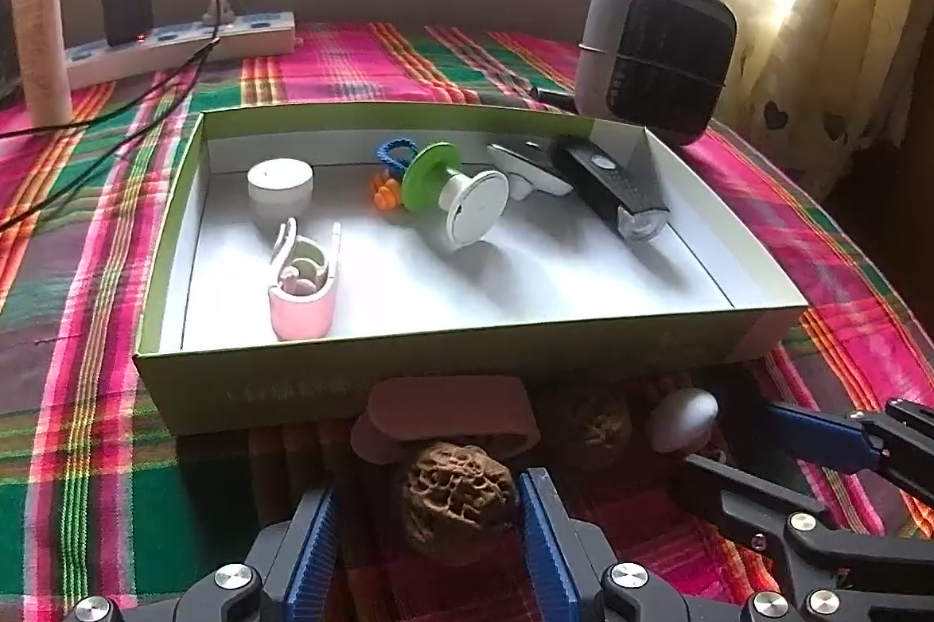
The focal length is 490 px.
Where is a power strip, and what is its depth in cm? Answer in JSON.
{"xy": [174, 52], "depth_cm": 30.4}
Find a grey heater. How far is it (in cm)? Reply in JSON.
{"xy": [655, 48], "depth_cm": 25.6}
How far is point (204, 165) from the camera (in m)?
0.191
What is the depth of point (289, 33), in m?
0.330
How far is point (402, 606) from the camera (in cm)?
11.0
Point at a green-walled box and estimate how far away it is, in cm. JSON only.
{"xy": [452, 364], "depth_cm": 12.7}
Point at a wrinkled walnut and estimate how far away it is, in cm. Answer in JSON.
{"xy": [458, 507], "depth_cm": 10.7}
